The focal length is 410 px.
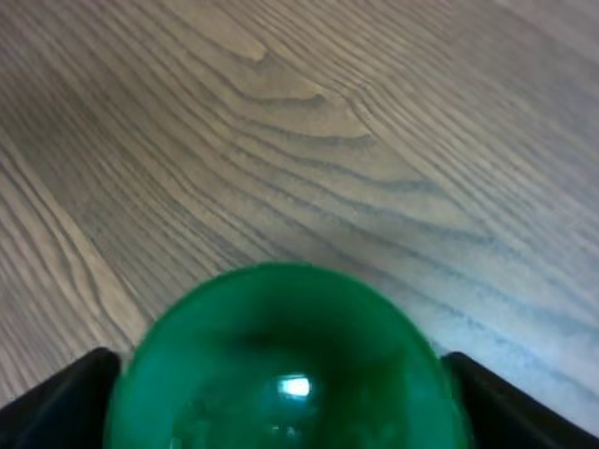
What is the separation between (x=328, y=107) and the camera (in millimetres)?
183

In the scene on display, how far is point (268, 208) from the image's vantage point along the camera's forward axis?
0.568 ft

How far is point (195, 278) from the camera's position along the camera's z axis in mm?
168

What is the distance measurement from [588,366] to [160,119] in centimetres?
20.1

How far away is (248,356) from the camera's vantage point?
0.077 m

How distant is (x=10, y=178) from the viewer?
7.59 inches

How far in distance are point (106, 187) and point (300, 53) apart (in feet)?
0.365

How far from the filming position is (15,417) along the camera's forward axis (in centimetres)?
6.1

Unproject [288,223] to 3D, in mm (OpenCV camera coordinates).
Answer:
(-5, 0, 170)

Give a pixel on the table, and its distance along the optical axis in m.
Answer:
[267,125], 0.184 m

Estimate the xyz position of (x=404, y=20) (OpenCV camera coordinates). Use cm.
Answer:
(5.0, -9.6, 19.1)

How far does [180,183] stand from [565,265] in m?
0.159

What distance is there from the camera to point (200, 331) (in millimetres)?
77

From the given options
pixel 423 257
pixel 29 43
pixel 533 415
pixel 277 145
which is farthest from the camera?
pixel 29 43

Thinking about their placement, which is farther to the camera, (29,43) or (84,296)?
(29,43)

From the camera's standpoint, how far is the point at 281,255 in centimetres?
16.7

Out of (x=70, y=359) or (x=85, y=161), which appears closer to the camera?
(x=70, y=359)

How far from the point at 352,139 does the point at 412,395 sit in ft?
0.411
